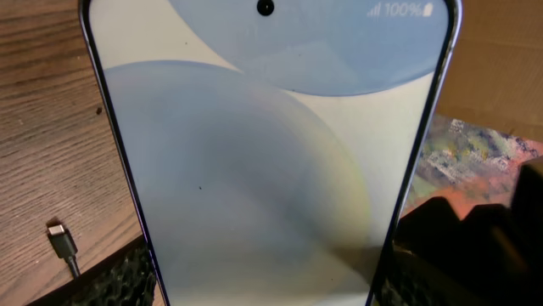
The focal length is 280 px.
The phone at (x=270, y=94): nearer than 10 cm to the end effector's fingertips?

Yes.

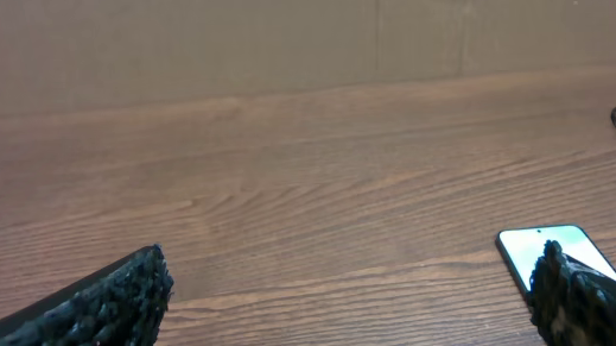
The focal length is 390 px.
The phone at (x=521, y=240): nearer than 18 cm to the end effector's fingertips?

No.

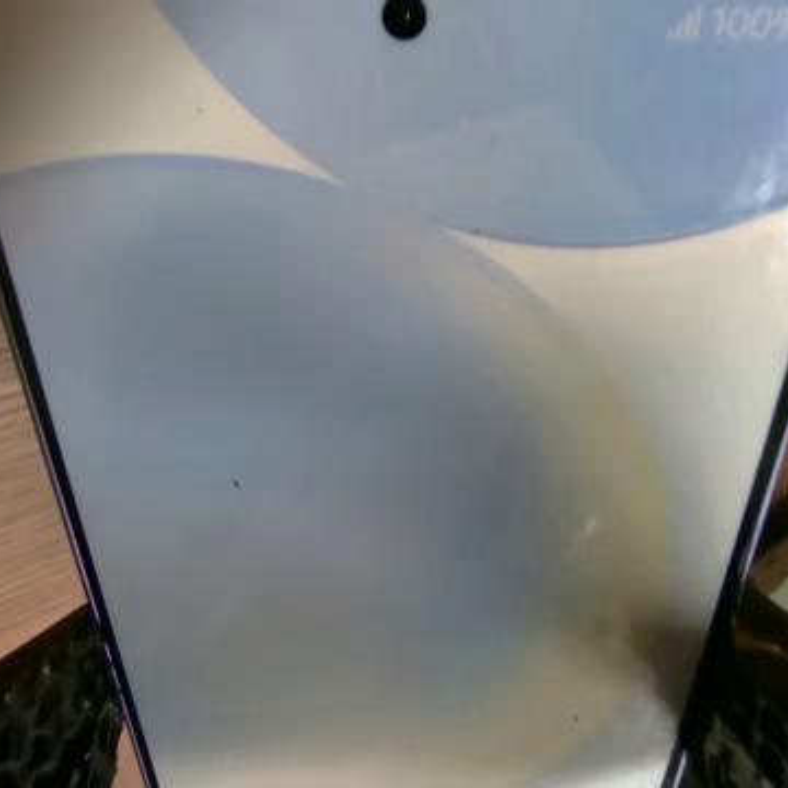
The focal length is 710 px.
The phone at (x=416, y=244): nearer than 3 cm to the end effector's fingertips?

No.

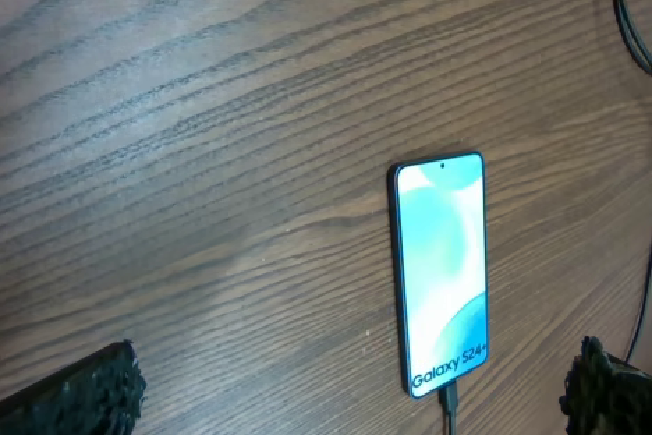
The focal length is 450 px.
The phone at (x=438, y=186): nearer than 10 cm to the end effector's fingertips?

No.

